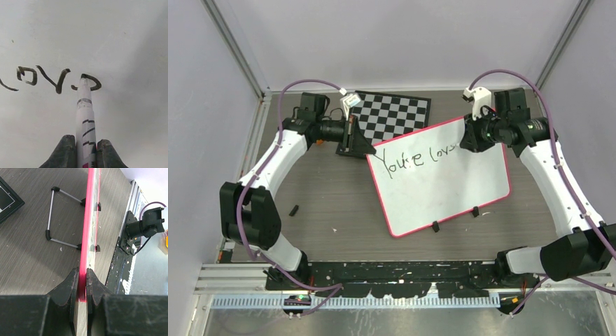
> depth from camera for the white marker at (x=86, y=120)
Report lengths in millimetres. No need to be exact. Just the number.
145
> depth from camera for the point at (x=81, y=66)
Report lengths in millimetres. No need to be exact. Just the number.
184
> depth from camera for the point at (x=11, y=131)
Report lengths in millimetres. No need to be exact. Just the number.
263
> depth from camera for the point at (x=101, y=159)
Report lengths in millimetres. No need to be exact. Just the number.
111
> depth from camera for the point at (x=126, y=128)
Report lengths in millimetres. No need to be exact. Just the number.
211
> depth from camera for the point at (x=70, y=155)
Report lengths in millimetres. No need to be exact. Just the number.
114
